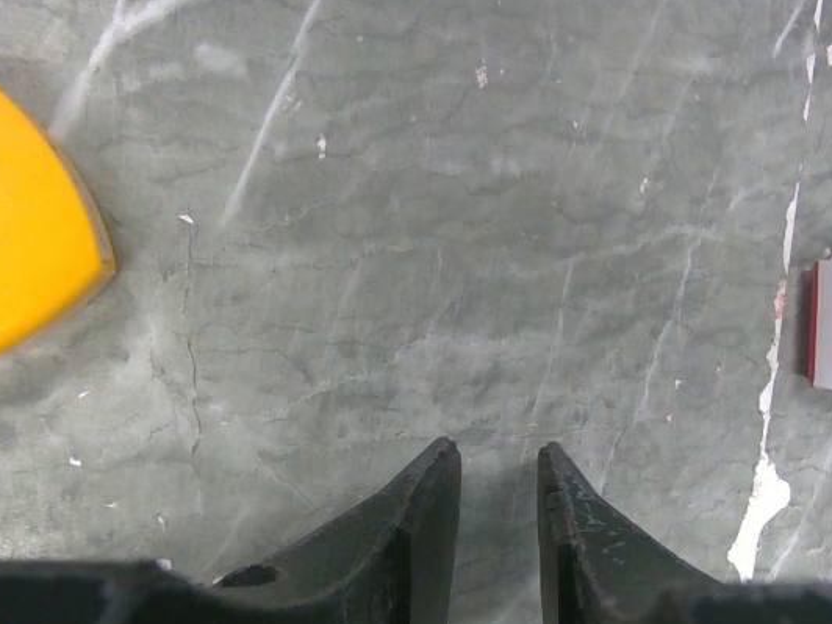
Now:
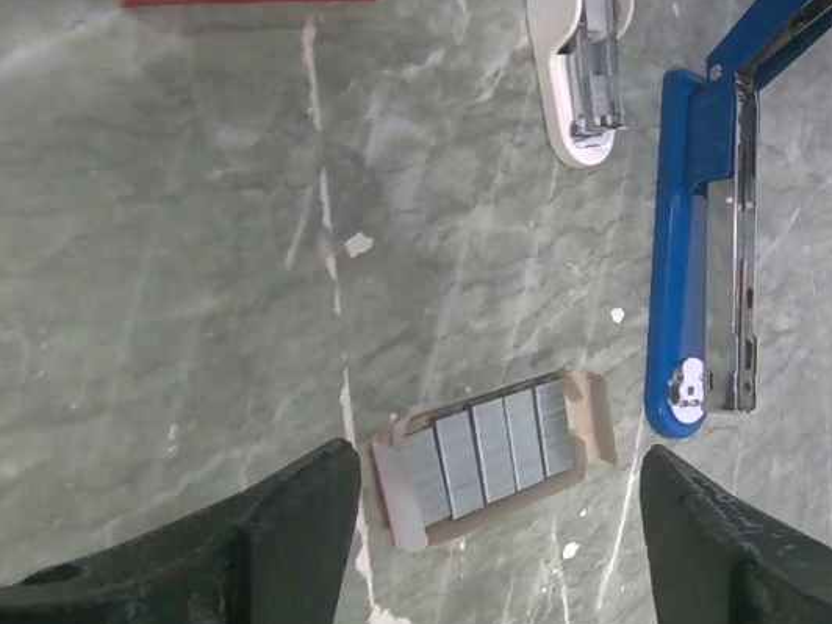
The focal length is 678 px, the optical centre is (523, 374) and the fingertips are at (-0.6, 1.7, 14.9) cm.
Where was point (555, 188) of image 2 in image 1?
out of view
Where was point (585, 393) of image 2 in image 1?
out of view
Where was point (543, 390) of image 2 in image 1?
out of view
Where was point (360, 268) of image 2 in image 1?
out of view
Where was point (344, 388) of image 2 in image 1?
[793, 202]
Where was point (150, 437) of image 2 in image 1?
[626, 182]
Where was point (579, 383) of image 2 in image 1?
out of view
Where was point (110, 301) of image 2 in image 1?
[627, 30]
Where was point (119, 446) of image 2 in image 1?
[600, 180]
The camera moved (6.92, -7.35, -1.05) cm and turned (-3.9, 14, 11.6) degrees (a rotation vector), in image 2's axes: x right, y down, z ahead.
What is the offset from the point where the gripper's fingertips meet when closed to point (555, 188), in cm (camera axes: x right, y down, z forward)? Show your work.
Match in image 1: out of view, so can't triangulate
Estimated depth: about 24.7 cm
Right of the camera = (x - centre x) * depth / focal length = (555 - 523) * 24.7 / 678 = 1.2 cm
Down from the camera = (y - centre y) * depth / focal length = (188 - 374) * 24.7 / 678 = -6.8 cm
Offset = (right, down, depth) - fingertips = (1.2, -6.8, 24.7) - (-0.6, 1.7, 14.9) = (1.8, -8.5, 9.8) cm
Between the fingers? no
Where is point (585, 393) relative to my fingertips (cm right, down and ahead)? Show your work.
Match in image 1: out of view, so can't triangulate
Estimated depth: about 24.3 cm
Right of the camera = (x - centre x) * depth / focal length = (585 - 523) * 24.3 / 678 = 2.2 cm
Down from the camera = (y - centre y) * depth / focal length = (393 - 374) * 24.3 / 678 = 0.7 cm
Offset = (right, down, depth) - fingertips = (2.2, 0.7, 24.3) - (-0.6, 1.7, 14.9) = (2.8, -1.0, 9.4) cm
Between the fingers? no
